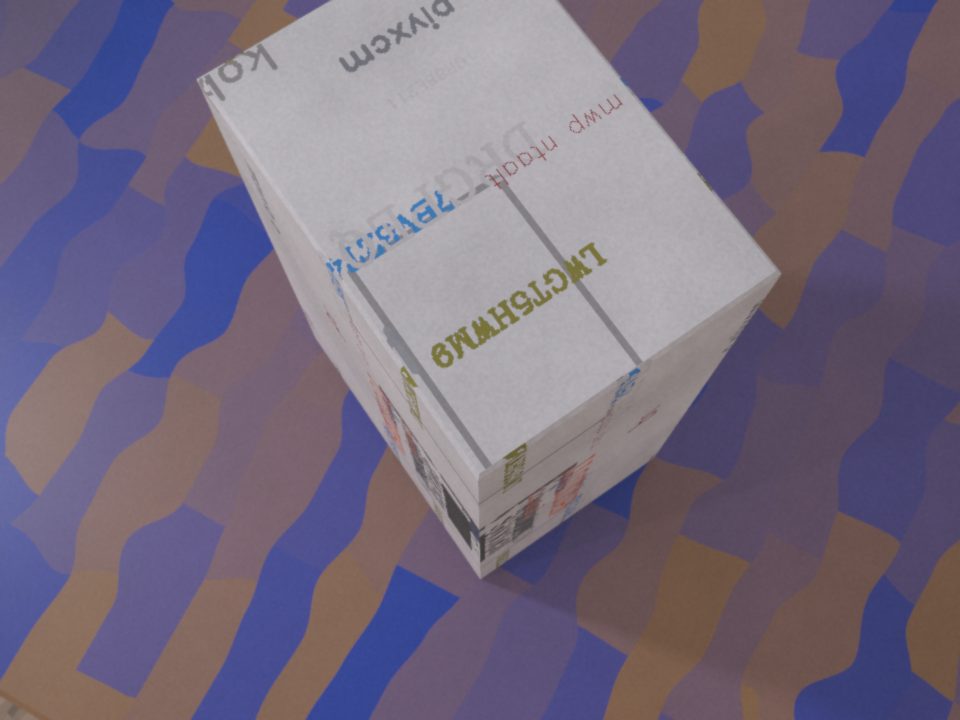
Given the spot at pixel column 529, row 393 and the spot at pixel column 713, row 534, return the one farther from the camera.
The spot at pixel column 713, row 534.
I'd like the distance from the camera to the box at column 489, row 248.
199 mm.
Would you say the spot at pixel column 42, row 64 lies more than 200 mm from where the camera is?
Yes.
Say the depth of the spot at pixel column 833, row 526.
342 mm.
